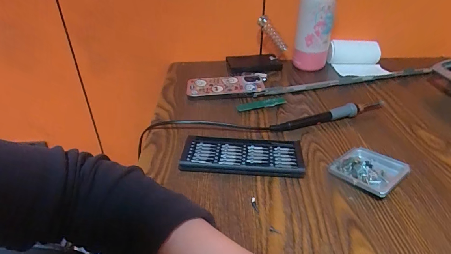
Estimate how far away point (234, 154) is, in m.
0.366
